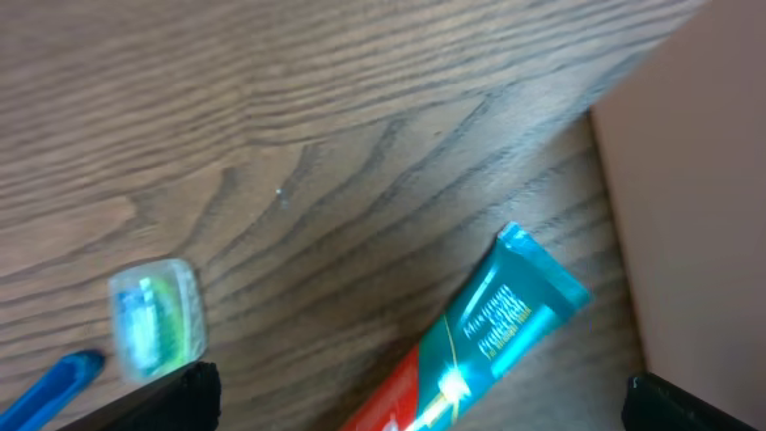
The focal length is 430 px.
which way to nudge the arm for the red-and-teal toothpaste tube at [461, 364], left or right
Confirmed: right.
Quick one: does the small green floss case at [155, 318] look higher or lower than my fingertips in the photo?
In the photo, the small green floss case at [155, 318] appears higher than the fingertips.
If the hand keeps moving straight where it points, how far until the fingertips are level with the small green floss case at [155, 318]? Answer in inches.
That'd be 1.6 in.
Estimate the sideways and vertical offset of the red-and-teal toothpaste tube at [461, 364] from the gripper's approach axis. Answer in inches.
You'd move 0.5 in right and 0.8 in down.
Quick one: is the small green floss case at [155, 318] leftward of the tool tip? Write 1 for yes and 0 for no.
1
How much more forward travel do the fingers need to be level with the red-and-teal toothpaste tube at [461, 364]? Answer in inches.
That'd be 1.2 in.
